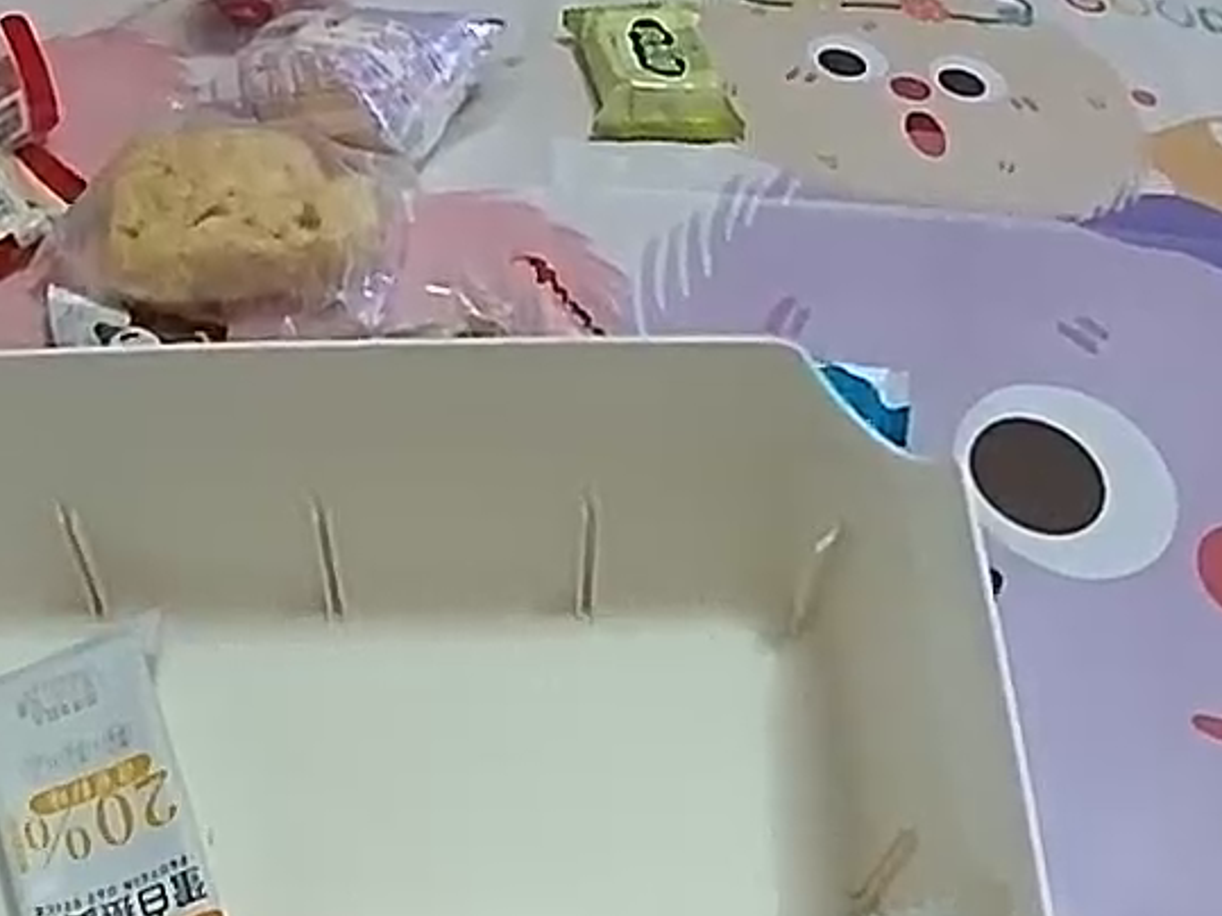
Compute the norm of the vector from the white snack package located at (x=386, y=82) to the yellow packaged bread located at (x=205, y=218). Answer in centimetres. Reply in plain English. The actual distance between the white snack package located at (x=386, y=82) and the yellow packaged bread located at (x=205, y=218) is close to 7.3cm.
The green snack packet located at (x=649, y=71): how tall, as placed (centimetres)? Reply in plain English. The green snack packet located at (x=649, y=71) stands 1.6cm high.
